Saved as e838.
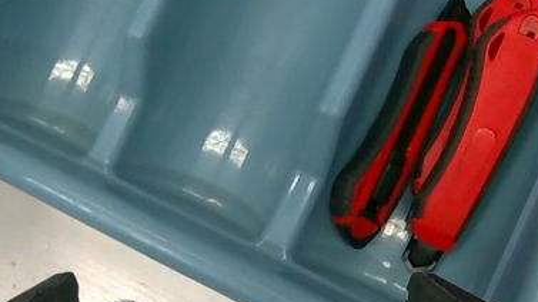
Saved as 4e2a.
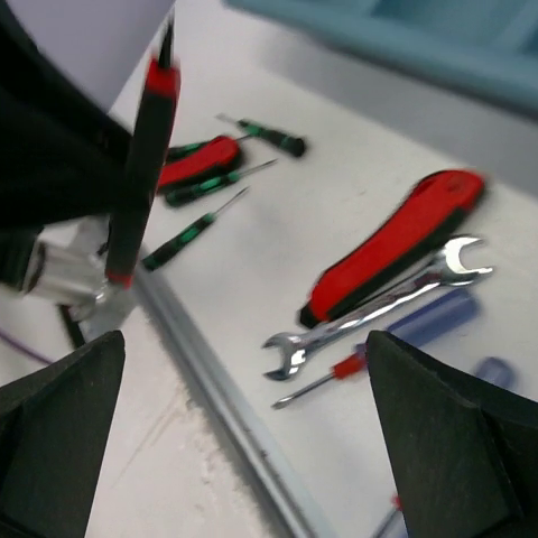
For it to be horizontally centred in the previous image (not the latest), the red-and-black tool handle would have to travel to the left.
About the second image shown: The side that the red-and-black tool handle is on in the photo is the right.
